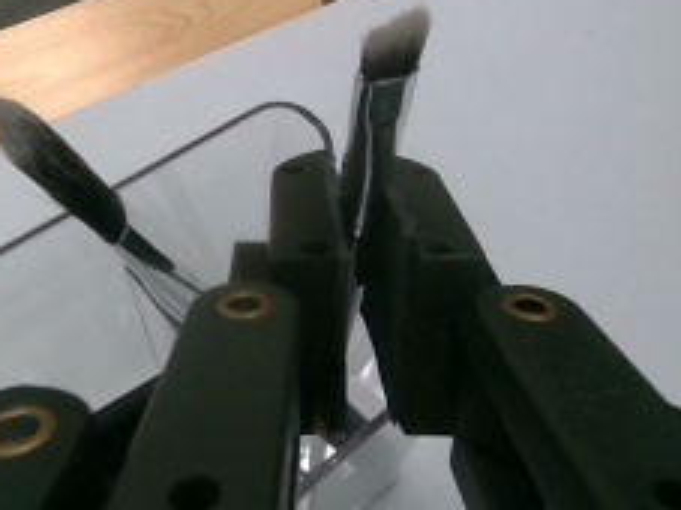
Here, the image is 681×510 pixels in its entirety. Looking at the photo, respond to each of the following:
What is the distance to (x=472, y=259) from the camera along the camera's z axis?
0.087 metres

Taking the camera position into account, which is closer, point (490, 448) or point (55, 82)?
point (490, 448)

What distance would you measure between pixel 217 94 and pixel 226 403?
0.780ft

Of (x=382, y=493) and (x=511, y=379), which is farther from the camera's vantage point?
(x=382, y=493)

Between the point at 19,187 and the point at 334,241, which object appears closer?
the point at 334,241

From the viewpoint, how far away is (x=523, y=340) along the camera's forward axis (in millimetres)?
74

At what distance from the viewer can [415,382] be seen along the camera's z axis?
0.093 metres

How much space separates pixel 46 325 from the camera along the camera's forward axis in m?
0.128

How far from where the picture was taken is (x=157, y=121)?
270mm

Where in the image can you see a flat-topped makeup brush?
(385, 91)

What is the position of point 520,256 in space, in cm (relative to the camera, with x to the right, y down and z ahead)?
(6.6, 0.1, 24.2)

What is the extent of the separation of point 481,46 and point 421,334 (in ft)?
0.836

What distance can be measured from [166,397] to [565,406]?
3.9cm

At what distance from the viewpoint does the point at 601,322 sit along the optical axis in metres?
0.228

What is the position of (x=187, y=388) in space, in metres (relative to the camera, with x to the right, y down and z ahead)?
(-0.015, 0.013, 0.065)

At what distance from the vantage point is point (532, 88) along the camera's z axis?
0.977 ft

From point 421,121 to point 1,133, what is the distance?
0.694 feet

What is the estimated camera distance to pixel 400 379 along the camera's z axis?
0.306 ft
